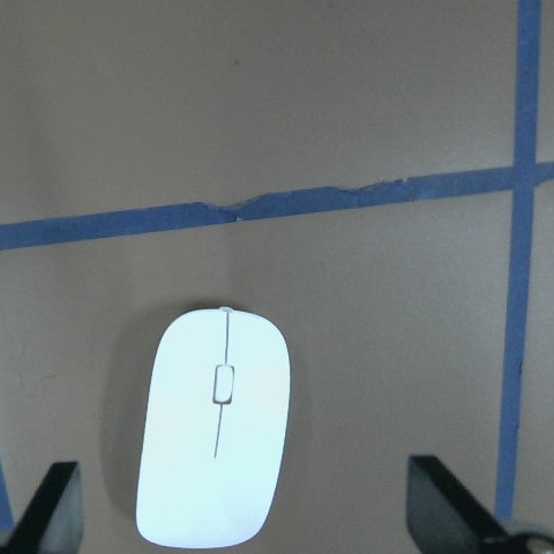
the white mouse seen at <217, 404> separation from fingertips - 5.4 cm.
